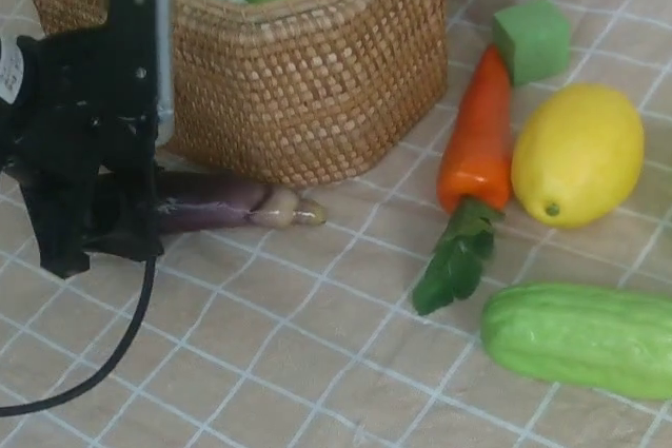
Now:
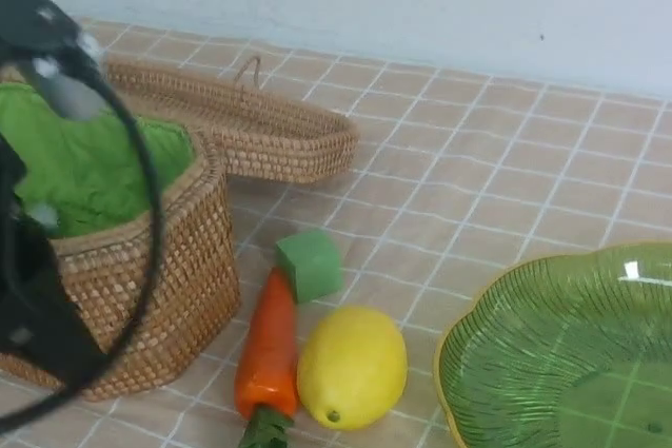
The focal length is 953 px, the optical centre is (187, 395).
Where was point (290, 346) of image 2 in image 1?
[505, 132]
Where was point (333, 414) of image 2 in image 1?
[552, 207]
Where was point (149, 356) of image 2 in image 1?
[343, 142]
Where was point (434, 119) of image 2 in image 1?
out of view
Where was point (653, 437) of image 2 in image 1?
out of view
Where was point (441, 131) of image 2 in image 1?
out of view
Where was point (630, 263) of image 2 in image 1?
out of view
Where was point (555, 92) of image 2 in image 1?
out of view
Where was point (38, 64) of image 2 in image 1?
moved
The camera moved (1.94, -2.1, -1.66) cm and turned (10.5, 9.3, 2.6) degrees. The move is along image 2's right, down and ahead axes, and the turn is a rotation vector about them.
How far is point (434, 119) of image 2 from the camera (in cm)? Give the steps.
Same point in image 1: out of view, so can't triangulate
Depth ≈ 83.9 cm
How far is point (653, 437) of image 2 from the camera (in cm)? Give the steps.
Same point in image 1: out of view, so can't triangulate
Depth ≈ 56.4 cm
